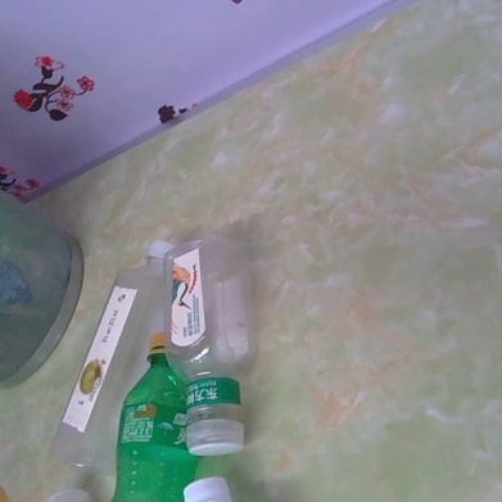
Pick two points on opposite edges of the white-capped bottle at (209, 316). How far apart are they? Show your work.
True size ≈ 16.3 cm
Edge pixels: (205, 236), (216, 453)
Apparent size = √((216 - 205)² + (453 - 236)²) = 217 px
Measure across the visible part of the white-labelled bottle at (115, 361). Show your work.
True size ≈ 20.1 cm
Edge pixels: (80, 467), (156, 242)
Apparent size = √((156 - 80)² + (467 - 242)²) = 237 px
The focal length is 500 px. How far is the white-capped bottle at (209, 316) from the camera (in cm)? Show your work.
Depth = focal length × true size / apparent size = 500 × 16.3 / 217 = 37.6 cm
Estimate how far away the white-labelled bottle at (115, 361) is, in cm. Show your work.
Depth = focal length × true size / apparent size = 500 × 20.1 / 237 = 42.4 cm
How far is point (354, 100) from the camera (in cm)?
43.7
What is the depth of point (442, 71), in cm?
39.3
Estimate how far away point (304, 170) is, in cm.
44.1
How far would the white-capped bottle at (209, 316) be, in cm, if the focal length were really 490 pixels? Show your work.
Depth = focal length × true size / apparent size = 490 × 16.3 / 217 = 36.8 cm
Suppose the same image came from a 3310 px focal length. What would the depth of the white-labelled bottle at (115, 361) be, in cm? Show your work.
Depth = focal length × true size / apparent size = 3310 × 20.1 / 237 = 280.7 cm
